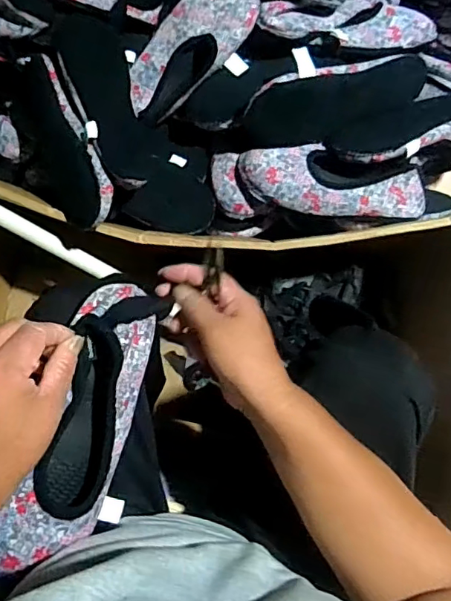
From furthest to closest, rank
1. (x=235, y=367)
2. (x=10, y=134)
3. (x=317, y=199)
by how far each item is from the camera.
1. (x=10, y=134)
2. (x=317, y=199)
3. (x=235, y=367)

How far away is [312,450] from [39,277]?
735mm

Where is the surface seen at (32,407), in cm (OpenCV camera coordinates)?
(-12.7, 7.0, 34.4)

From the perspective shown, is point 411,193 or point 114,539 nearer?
point 114,539

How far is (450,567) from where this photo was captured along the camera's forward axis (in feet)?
1.267

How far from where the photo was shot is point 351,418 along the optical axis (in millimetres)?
463

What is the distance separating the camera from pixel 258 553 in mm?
414

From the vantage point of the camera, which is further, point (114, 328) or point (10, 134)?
point (10, 134)

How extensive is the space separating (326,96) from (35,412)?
531 millimetres

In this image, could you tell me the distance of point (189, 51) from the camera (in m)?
0.714

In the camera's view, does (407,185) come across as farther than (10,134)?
No

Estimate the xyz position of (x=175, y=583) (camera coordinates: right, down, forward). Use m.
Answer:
(-0.033, 0.191, 0.352)

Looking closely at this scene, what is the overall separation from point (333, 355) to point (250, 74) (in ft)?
1.474

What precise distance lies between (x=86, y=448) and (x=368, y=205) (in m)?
0.484

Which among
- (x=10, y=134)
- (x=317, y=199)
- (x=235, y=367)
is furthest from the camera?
(x=10, y=134)

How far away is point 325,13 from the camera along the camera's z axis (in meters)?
0.744

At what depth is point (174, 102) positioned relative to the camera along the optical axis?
741 millimetres

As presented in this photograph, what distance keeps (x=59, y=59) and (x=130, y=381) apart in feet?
1.528

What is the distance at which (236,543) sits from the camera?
424 millimetres

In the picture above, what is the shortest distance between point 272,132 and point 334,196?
0.395 feet

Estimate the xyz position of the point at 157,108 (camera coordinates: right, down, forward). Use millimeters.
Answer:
(-94, -268, 743)

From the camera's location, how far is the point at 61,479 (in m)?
0.438

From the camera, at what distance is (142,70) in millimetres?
727
